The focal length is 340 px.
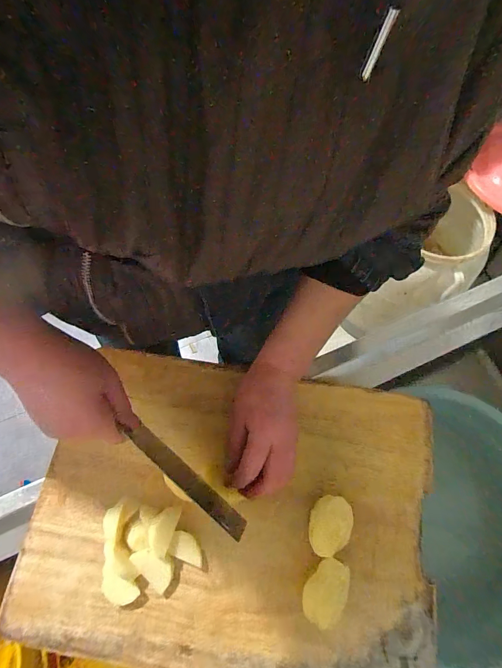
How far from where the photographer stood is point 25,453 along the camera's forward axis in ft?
4.249

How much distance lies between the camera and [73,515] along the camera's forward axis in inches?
15.41

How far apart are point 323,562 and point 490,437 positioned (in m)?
0.411

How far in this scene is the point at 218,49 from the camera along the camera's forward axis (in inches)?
8.40

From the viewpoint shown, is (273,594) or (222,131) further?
(273,594)

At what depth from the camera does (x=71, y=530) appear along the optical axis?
0.388 metres

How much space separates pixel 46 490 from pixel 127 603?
0.494 ft

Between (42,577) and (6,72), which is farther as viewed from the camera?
(42,577)

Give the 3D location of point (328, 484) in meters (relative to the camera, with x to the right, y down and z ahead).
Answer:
(0.090, 0.175, 0.400)

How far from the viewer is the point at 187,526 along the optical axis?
38.0 cm

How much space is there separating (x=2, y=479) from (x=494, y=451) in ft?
4.844

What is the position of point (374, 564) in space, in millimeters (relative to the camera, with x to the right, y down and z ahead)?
(135, 252, 375)

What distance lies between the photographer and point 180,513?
15.10 inches

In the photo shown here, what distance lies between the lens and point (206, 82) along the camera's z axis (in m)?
0.224

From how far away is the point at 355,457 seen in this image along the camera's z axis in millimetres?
410

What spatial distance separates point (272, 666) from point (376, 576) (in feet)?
0.444

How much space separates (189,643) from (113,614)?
0.084m

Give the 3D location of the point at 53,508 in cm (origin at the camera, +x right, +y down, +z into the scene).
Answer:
(-22.2, 19.7, 39.4)

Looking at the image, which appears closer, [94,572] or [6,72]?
[6,72]

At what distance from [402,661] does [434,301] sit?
2.600 feet

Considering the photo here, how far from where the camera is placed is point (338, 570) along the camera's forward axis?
0.356m
